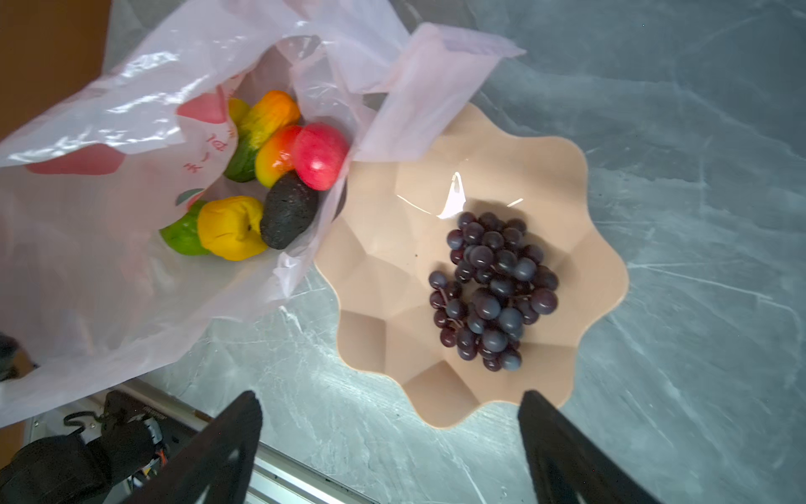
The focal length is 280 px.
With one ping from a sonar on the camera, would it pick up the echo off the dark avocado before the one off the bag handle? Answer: no
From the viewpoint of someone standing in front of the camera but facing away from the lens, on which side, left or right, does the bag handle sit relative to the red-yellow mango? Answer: right
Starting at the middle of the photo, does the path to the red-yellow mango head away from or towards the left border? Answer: towards
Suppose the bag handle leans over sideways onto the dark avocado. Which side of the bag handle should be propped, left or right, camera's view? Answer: left
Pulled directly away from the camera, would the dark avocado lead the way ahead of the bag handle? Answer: yes
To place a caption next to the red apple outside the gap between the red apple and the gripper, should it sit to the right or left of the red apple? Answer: left
